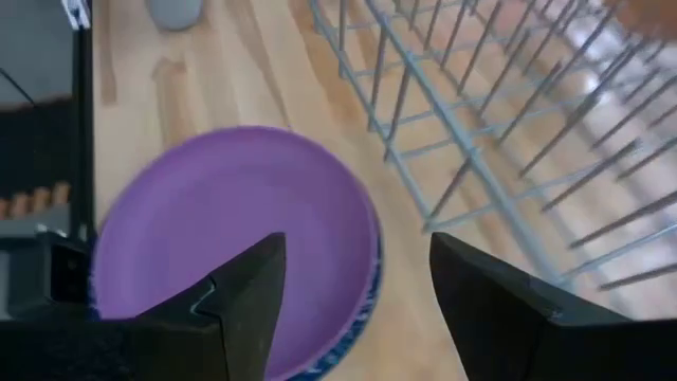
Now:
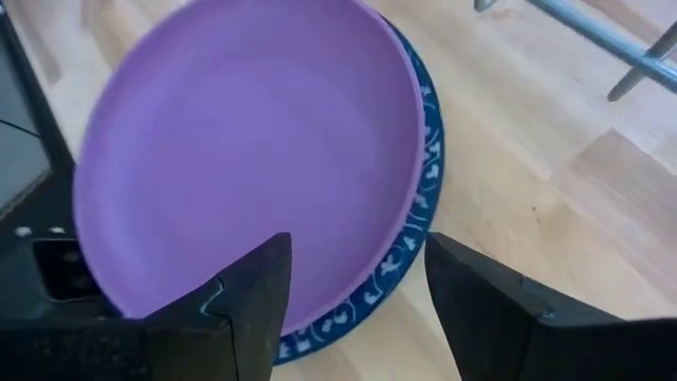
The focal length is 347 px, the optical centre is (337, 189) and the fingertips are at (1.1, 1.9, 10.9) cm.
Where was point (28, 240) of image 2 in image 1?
[48, 242]
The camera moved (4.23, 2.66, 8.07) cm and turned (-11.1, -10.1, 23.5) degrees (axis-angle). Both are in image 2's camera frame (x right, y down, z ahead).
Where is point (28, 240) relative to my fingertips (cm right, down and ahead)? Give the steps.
Match in image 1: (48, 242)
Lens distortion: small
With the camera's turn undone = (48, 242) rotated by (11.1, 10.1, -23.5) degrees = (170, 258)
Shift in x = 170 - 28 = 142 px
Pixels from centre = 170 - 337 = -167 px
Depth = (focal length * move right - pixels from centre * move ahead) / shift = (347 * 4.23 - (-167) * 8.07) / 142 = (1467.81 - (-1347.69)) / 142 = 2815.5 / 142 = 19.8 cm
Right of the camera ≈ -17.9 cm
Down from the camera ≈ 3.0 cm
From the fingertips = (right, down, depth) - fingertips = (-17.9, 3.0, 19.8) - (1.1, 1.9, 10.9) = (-19.0, 1.1, 8.9) cm
Between the fingers? no
